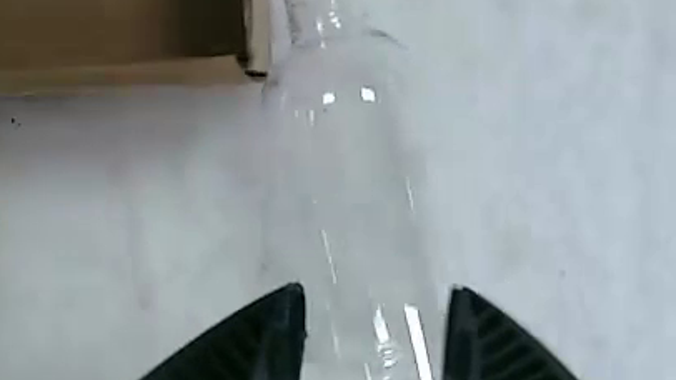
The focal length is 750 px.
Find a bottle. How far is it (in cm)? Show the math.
Location: (342, 229)
Edge pixels: (268, 218), (413, 198)
Size in pixels = √((413 − 268)² + (218 − 198)²) = 146 px
Physical size ≈ 4.3 cm
Distance = focal length × physical size / size in pixels = 750 × 4.3 / 146 = 22.1 cm
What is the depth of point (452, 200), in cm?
22.4
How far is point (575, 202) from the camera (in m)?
0.23
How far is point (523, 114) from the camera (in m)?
0.22
